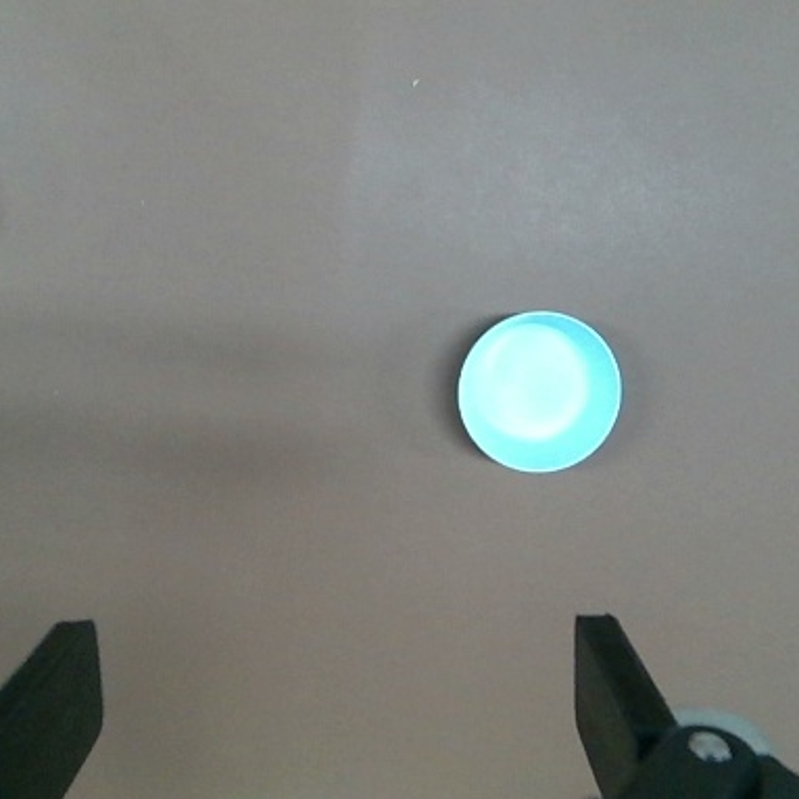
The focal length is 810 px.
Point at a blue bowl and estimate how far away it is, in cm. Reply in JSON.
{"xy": [541, 380], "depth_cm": 62.8}
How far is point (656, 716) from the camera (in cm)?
11.5
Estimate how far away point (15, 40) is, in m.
0.61
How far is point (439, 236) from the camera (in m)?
0.62
